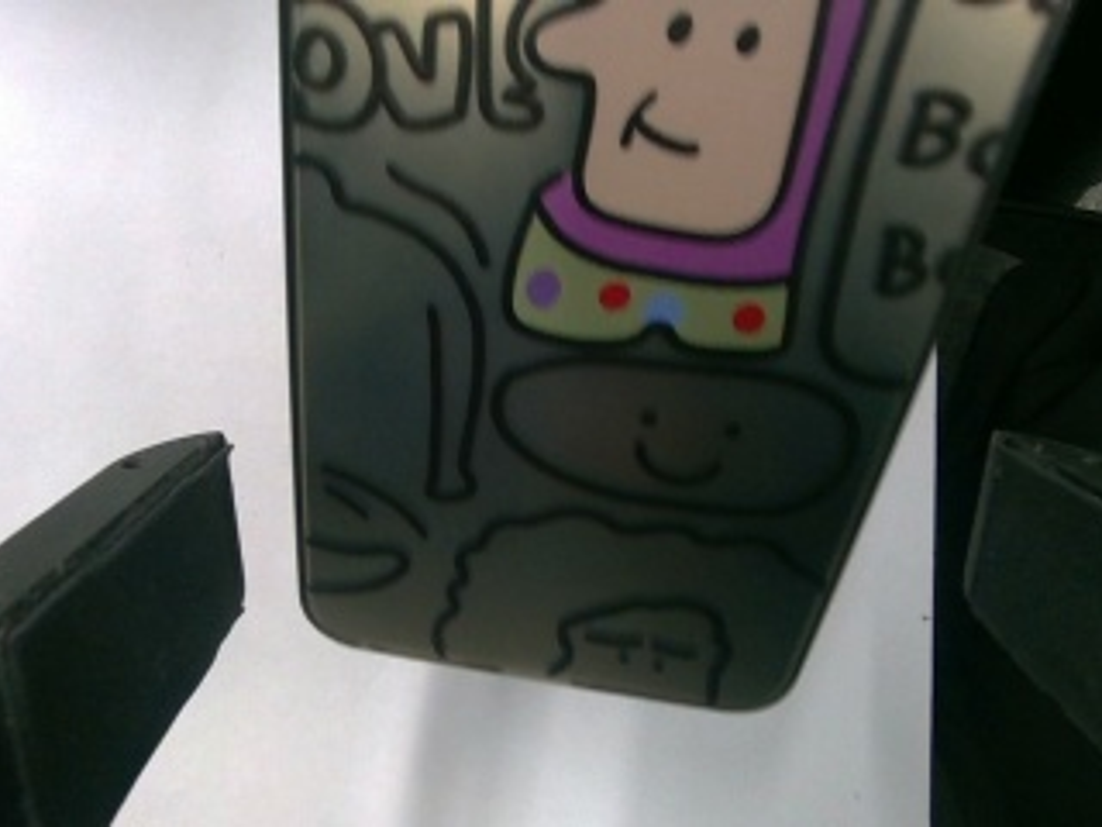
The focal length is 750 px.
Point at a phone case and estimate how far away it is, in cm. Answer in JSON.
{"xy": [638, 198], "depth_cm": 8.4}
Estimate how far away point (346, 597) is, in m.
0.116
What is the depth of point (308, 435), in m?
0.104
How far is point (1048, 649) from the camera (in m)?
0.079
